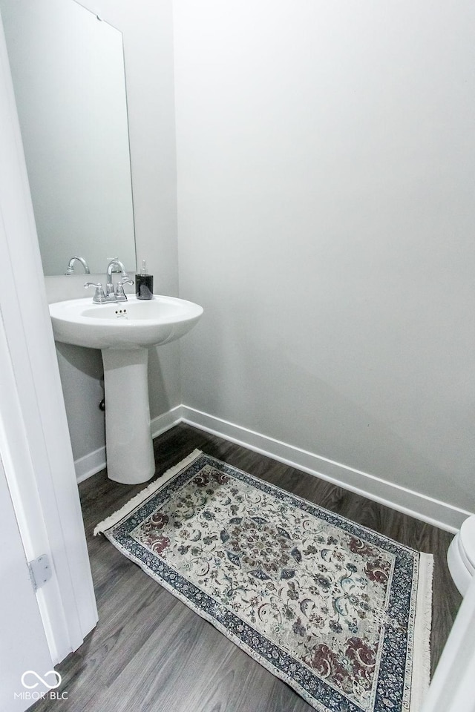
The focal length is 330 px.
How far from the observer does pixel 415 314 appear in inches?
49.8

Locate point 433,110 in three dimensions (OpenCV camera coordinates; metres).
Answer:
(0.65, -0.82, 1.09)

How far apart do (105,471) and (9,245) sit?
4.28 feet

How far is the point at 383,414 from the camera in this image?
1416mm

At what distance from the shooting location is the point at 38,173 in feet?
3.93

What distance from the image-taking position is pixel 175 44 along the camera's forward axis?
154cm

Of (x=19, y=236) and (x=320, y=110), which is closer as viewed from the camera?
(x=19, y=236)

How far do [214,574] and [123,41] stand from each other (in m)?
2.09

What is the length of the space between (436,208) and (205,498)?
1464 millimetres

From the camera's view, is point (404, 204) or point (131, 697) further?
point (404, 204)

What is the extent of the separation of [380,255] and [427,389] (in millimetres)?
562

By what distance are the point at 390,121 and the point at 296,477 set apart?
1540 millimetres

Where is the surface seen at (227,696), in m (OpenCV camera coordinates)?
(-0.03, 0.86, 0.83)

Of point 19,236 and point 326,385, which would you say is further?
point 326,385

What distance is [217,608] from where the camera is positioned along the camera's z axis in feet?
3.37

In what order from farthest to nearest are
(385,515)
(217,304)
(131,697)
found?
(217,304), (385,515), (131,697)

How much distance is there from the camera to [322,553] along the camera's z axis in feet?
4.05

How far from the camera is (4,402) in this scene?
26.0 inches

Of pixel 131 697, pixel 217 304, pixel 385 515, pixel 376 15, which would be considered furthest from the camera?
pixel 217 304

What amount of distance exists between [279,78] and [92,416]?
65.6 inches

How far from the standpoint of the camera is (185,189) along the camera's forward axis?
1.69 meters

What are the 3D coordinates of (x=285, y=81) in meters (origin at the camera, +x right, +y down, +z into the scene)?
(0.19, -1.10, 1.31)

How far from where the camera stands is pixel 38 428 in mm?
721
